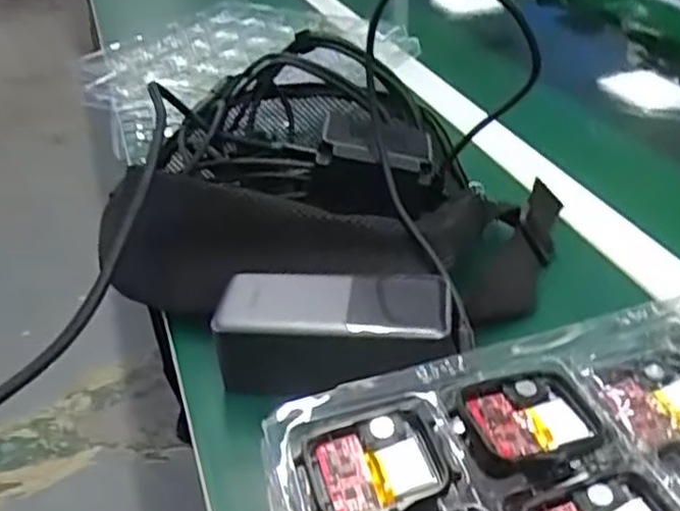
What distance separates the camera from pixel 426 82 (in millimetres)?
801

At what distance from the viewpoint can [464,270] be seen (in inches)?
18.57

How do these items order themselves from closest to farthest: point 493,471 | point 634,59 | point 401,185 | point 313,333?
point 493,471, point 313,333, point 401,185, point 634,59

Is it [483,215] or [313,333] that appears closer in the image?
[313,333]

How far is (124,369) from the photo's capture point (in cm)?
142.8

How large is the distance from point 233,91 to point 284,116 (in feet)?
0.217

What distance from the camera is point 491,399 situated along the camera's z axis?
25.7 cm

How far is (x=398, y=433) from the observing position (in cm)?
24.5

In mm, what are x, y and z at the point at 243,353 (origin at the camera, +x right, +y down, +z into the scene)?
(-54, 54, 401)

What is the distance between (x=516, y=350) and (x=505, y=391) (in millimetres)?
20

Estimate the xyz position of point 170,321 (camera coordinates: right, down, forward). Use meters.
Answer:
(-0.107, 0.042, 0.460)

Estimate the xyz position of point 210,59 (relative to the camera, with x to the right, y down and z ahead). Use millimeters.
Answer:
(-147, -221, 834)

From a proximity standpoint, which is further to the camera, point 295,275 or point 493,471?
point 295,275

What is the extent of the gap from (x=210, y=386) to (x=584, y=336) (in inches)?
9.78

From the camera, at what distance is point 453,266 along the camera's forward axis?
468mm

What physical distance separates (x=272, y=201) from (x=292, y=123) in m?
0.167

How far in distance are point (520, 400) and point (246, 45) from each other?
0.688 meters

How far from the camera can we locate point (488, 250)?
1.601 ft

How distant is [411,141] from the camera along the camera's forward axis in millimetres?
507

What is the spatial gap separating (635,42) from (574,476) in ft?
3.402

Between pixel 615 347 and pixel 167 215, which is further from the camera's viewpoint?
pixel 167 215

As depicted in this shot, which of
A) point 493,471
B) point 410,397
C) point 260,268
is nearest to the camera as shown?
point 493,471

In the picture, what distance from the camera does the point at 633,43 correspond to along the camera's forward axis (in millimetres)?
1113
